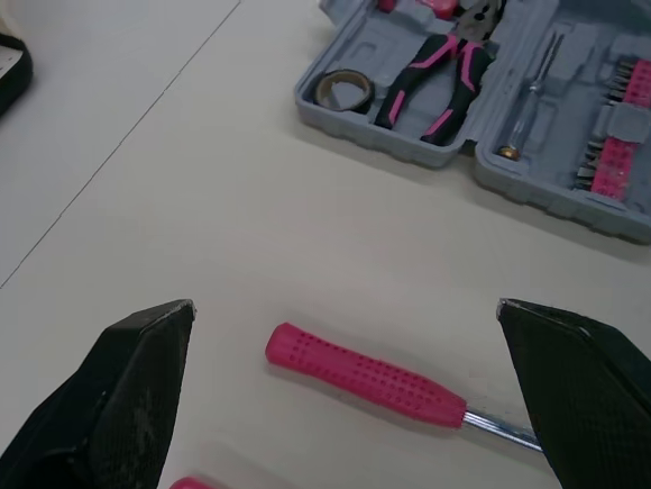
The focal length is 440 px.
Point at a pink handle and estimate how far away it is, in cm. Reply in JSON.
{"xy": [401, 390], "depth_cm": 20.9}
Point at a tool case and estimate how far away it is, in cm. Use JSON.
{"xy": [611, 33], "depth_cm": 31.0}
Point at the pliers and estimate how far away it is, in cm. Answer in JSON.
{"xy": [462, 45], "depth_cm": 30.8}
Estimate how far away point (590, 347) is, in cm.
7.0
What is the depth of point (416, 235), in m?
0.258
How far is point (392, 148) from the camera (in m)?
0.278
